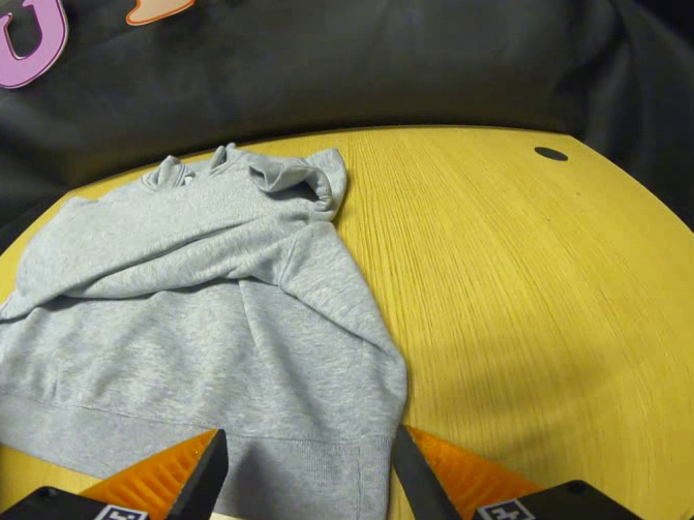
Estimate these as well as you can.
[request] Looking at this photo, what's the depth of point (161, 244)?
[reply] It's roughly 0.243 meters from the lens.
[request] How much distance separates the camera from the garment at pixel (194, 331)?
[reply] Somewhere near 0.208 meters.
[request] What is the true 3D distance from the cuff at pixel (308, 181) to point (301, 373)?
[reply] The distance is about 0.187 meters.
